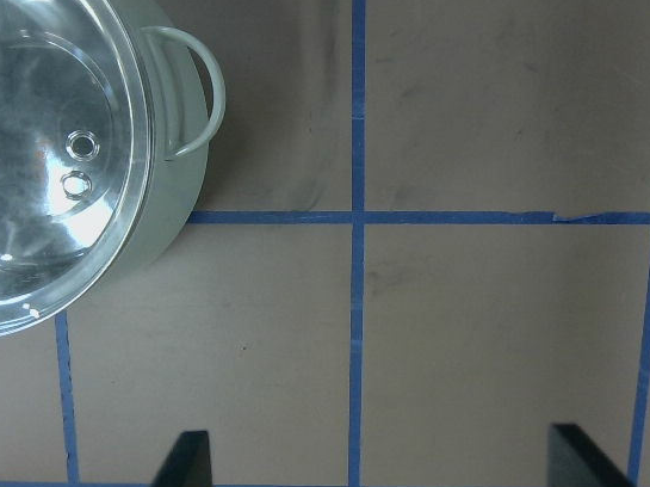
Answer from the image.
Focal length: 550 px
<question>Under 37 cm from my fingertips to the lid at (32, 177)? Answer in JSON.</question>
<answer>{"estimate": true}</answer>
